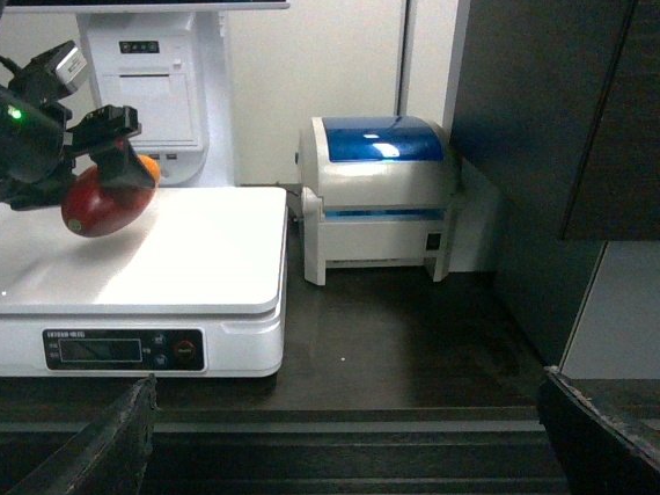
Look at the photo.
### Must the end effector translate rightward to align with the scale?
No

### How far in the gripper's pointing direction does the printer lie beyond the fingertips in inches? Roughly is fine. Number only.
16

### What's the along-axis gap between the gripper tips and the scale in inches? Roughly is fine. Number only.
9

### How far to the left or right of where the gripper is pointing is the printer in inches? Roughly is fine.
right: 3

